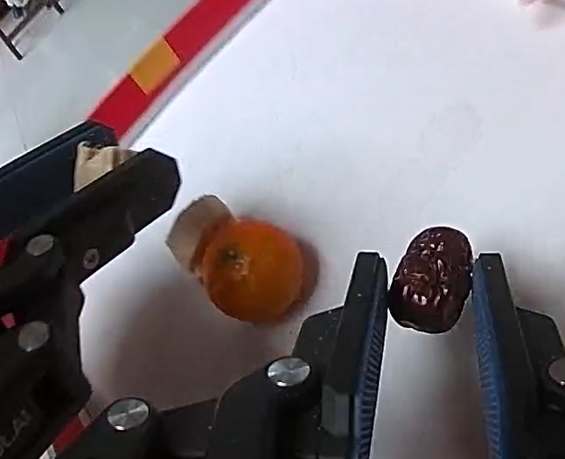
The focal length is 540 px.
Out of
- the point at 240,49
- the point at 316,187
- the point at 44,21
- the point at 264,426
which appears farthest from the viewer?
the point at 44,21

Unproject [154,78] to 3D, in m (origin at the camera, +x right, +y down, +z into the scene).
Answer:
(-0.067, -0.072, 0.258)

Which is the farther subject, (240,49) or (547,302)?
(240,49)

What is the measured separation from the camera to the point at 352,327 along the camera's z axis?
0.097 m

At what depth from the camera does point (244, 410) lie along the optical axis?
0.261 feet

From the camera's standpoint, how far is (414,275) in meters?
0.115

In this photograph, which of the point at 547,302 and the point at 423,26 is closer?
the point at 547,302

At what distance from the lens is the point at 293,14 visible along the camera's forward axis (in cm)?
25.7

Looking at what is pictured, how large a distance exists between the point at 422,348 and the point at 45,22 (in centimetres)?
341.1

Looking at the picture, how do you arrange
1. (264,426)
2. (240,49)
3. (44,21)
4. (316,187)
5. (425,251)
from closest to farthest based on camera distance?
(264,426), (425,251), (316,187), (240,49), (44,21)

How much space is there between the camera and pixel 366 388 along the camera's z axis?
0.284 ft

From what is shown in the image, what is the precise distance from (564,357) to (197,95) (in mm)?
219

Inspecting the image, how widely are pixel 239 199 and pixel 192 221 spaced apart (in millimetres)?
37

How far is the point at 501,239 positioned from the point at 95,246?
0.117 metres

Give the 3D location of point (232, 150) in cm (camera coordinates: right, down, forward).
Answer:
(-2.2, -3.3, 23.0)

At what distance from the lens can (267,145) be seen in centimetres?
22.2

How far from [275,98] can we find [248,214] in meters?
0.058

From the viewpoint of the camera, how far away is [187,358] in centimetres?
19.2

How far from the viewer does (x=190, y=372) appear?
18.9 cm

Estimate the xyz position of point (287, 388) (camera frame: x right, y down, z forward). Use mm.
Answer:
(0, 25, 84)

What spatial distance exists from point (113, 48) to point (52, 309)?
2343 millimetres

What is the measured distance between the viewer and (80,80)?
2.192 metres

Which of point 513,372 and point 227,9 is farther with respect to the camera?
point 227,9
